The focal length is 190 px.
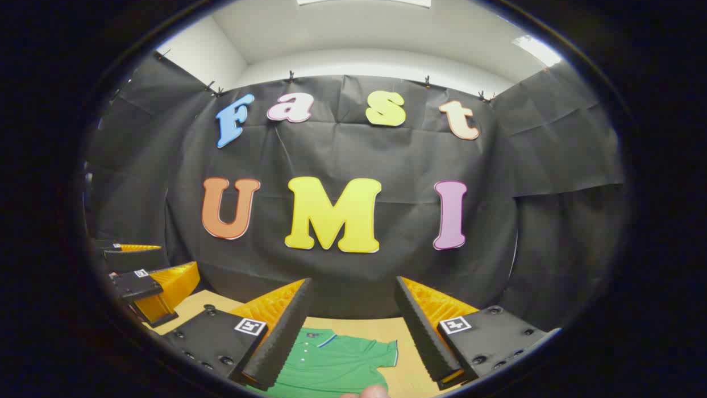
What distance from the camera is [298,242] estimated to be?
64.5 centimetres

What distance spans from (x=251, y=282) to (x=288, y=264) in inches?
8.17

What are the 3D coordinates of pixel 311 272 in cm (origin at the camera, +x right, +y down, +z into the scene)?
(-15.7, 31.1, 61.8)

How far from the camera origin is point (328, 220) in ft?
2.184

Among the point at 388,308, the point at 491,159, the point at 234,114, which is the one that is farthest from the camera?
the point at 234,114

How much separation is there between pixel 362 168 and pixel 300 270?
1.688 ft

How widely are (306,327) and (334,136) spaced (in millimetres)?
902

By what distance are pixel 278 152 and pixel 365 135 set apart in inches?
15.77

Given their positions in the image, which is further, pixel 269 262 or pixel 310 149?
pixel 310 149

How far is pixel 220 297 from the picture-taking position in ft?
1.824

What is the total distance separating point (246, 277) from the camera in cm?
59.5

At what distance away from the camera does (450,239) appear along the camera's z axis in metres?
0.637

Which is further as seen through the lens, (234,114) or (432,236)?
(234,114)

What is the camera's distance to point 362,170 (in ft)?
2.377

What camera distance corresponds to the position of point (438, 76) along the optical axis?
0.978 metres

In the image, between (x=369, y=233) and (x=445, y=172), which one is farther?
(x=445, y=172)

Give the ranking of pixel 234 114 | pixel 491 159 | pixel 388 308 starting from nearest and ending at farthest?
pixel 388 308 < pixel 491 159 < pixel 234 114

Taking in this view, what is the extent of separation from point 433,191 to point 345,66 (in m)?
1.158

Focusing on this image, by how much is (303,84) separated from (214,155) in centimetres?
68.9

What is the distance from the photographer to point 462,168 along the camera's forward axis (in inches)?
28.05

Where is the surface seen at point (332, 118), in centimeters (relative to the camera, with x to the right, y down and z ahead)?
(-10.2, -44.3, 80.5)

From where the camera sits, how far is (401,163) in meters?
0.739

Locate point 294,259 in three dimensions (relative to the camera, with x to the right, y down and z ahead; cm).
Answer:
(-22.0, 25.7, 62.7)
